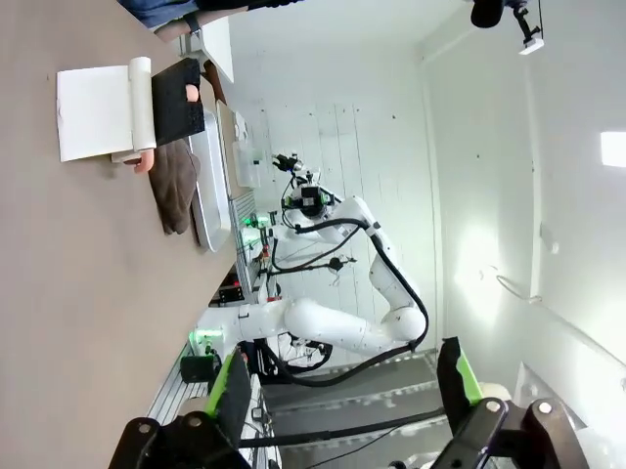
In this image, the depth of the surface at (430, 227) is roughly 4153 millimeters.
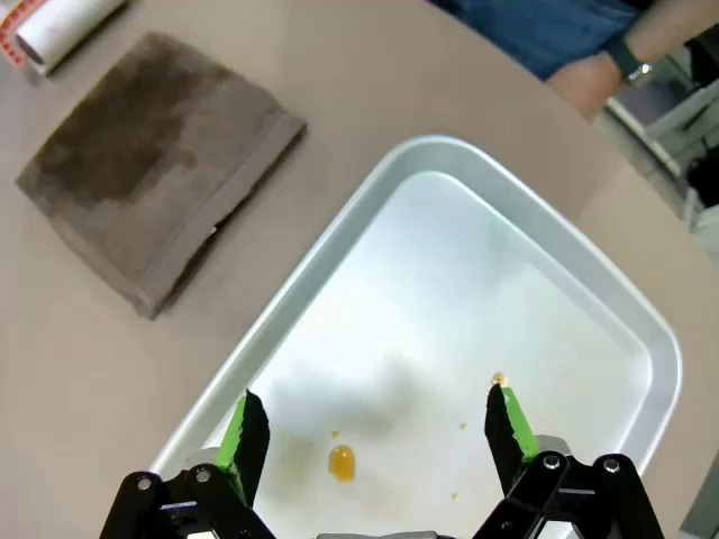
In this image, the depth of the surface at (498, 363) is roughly 258 millimeters.
